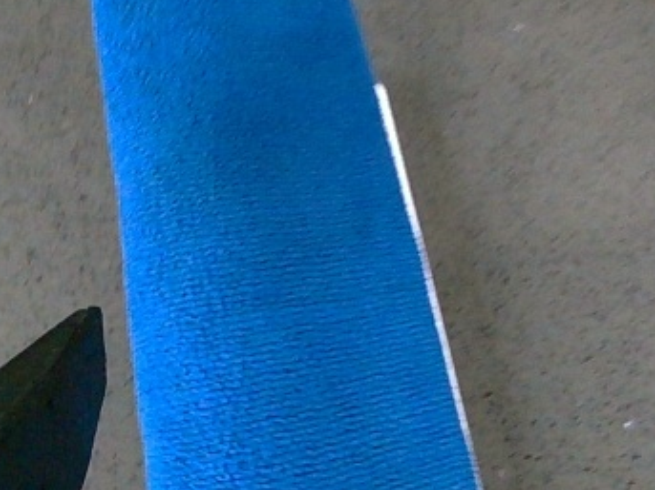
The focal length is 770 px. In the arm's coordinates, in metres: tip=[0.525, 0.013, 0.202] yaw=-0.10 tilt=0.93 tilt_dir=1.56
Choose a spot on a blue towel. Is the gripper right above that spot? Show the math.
Blue towel: at (312, 483)
Where the gripper would land: (410, 428)
Error right in the image ≈ -0.027 m
Error up in the image ≈ -0.015 m
Image right, in the arm's axes = (cos(yaw), sin(yaw)) = (cos(-0.10), sin(-0.10)) = (0.995, -0.100)
Image up, in the arm's axes = (-sin(yaw), cos(yaw)) = (0.100, 0.995)
Move = error right · image right + error up · image up = -0.027 · (0.995, -0.100) + (-0.015) · (0.100, 0.995) = (-0.028, -0.012) m
Goal = tip + move = (0.525, 0.013) + (-0.028, -0.012) = (0.497, 0.001) m
Length of the move = √((-0.028)² + (-0.012)²) = 0.030 m
Lined up (within 0.02 m)? 0.030 ≥ 0.02, so no
